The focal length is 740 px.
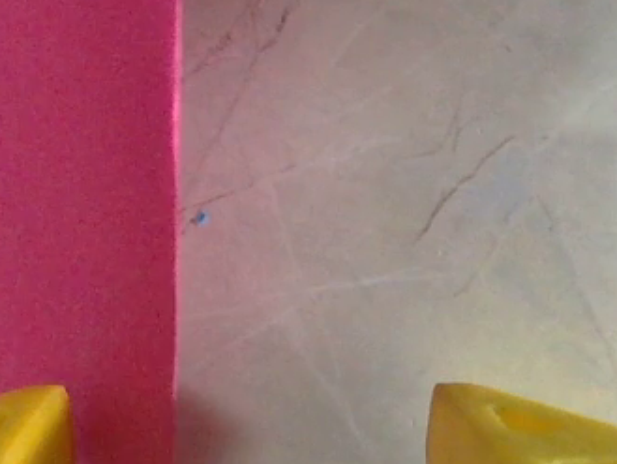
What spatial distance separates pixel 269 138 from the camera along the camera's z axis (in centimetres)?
10.9

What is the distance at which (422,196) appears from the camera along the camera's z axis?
0.11 meters

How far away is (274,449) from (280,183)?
0.04 metres

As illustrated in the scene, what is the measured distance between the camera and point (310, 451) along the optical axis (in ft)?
0.36

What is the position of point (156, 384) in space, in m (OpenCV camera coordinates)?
(-0.022, 0.022, 0.107)

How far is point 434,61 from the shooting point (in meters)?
0.10

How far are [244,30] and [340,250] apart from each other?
1.41 inches

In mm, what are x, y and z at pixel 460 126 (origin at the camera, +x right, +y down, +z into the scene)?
(21, -15, 104)

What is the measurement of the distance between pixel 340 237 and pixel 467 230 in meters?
0.02

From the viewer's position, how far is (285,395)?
0.364 ft

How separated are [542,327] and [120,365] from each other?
59 millimetres

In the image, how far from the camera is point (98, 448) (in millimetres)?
110

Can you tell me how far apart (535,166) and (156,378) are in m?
0.06

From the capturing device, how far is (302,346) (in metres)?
0.11

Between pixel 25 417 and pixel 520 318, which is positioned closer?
pixel 25 417

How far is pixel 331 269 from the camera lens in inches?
4.27

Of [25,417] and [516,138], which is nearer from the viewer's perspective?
[25,417]

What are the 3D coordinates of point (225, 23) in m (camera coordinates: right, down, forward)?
(-0.012, -0.032, 0.109)

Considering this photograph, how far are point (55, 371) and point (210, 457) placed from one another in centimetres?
2.7

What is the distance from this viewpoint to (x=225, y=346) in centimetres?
11.2

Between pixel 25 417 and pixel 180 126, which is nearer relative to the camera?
pixel 25 417
